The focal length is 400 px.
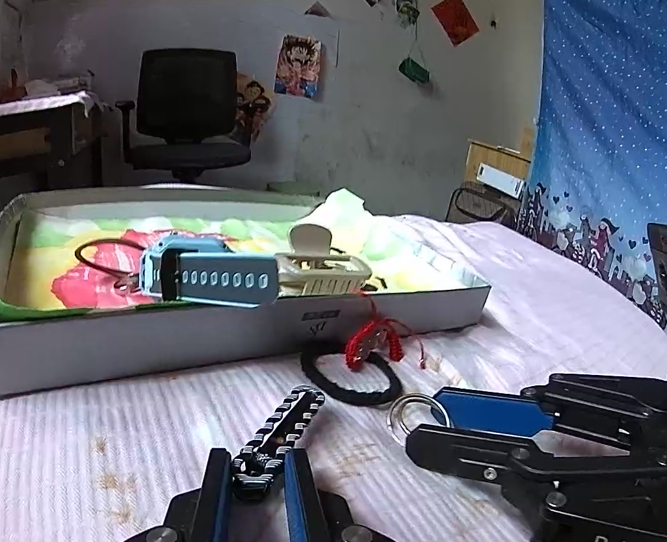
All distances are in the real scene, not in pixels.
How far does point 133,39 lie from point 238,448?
7.004 ft

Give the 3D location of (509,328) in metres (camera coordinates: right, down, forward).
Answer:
(0.181, 0.049, 0.380)

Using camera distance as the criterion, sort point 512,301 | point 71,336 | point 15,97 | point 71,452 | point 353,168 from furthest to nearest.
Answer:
point 353,168 > point 15,97 > point 512,301 > point 71,336 > point 71,452

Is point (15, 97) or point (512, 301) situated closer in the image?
point (512, 301)

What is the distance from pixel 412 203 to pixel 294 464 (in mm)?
2765

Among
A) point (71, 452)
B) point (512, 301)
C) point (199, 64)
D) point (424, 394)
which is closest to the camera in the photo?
point (71, 452)

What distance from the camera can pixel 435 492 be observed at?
127mm

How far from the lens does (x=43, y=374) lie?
0.128 m

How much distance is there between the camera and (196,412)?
14.1 cm

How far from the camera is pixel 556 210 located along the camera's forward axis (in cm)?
132.3

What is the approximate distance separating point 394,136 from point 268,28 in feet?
3.355

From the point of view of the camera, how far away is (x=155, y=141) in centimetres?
173.5

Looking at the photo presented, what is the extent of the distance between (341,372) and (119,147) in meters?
2.001

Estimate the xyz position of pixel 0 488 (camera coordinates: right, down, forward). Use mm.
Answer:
(-108, 67, 82)

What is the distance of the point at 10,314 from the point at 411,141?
267.2 cm

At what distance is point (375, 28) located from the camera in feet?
7.011

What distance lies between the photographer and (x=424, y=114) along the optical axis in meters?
2.506

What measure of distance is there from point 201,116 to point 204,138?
0.112 m

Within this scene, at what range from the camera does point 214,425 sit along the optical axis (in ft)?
0.448

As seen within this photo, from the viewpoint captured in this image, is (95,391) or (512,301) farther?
(512,301)

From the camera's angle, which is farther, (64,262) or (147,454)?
(64,262)

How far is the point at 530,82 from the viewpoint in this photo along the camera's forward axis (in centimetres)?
273.6

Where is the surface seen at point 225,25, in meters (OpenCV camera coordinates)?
(-0.477, -1.347, 1.796)
